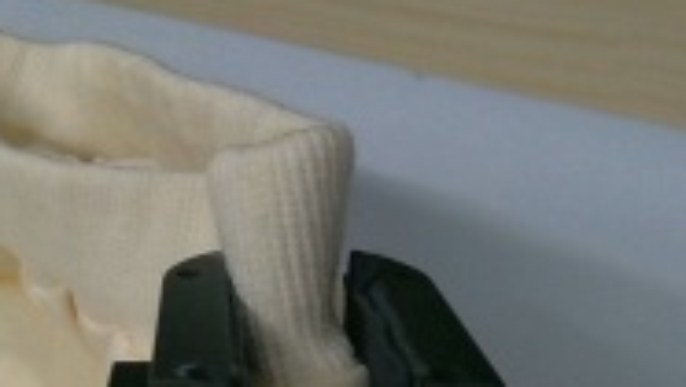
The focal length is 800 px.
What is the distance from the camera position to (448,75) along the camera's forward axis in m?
0.300

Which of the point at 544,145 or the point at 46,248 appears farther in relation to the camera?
the point at 544,145

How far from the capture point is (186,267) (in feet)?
0.360

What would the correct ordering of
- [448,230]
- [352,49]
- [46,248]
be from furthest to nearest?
[352,49]
[448,230]
[46,248]

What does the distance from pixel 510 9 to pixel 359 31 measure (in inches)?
2.21

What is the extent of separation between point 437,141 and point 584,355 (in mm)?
82

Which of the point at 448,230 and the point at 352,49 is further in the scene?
the point at 352,49

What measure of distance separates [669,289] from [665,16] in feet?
0.401

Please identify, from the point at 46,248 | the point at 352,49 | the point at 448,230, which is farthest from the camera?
the point at 352,49

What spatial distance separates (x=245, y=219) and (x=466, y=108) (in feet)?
0.539

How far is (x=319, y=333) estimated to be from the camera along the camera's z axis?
9.8 cm

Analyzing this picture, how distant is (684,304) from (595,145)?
0.055m

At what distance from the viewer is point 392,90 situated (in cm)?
27.2

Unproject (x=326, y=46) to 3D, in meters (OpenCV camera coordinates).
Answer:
(-0.008, -0.058, 0.327)

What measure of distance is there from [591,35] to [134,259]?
197mm

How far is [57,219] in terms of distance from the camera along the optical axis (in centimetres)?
16.5

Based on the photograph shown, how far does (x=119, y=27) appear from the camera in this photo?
336mm

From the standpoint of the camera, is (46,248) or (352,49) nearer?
(46,248)

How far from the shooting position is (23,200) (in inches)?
6.58

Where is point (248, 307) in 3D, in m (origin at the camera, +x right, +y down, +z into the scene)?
(-0.012, 0.015, 0.101)

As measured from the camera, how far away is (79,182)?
0.162m

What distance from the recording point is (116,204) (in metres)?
0.160

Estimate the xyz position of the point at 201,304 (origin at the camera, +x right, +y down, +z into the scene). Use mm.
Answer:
(-17, 13, 92)
